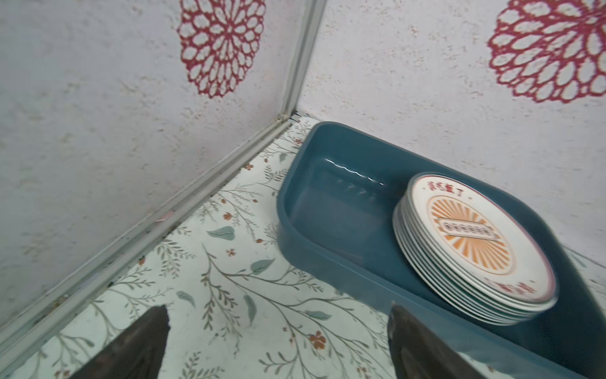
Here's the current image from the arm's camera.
Of the point at (521, 93) and the point at (291, 107), the lower depth value goes to the point at (521, 93).
From the point at (521, 93) to the point at (290, 65) it is 413 mm.
From the point at (107, 171) to the point at (291, 107) it is 425 mm.
